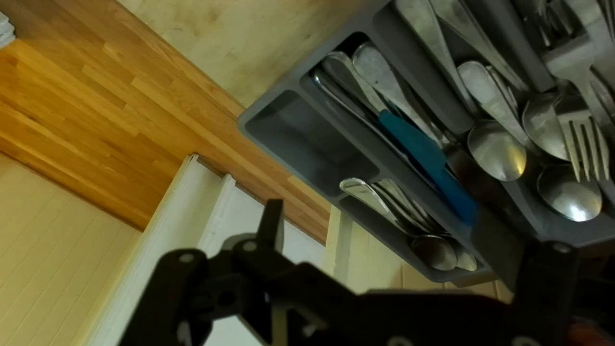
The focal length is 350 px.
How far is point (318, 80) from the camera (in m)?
0.26
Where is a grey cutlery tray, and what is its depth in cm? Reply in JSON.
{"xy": [307, 140], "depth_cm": 33.5}
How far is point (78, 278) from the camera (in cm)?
197.5
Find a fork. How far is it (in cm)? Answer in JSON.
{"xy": [584, 140], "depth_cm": 26.5}
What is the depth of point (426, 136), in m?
0.29
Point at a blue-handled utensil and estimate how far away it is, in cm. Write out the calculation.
Position in the image: (425, 154)
Opposite edges: (423, 170), (443, 153)
Size in pixels = √((443 - 423)² + (170 - 153)²) = 26 px
True size ≈ 2.3 cm
Distance = focal length × true size / size in pixels = 350 × 2.3 / 26 = 31.0 cm
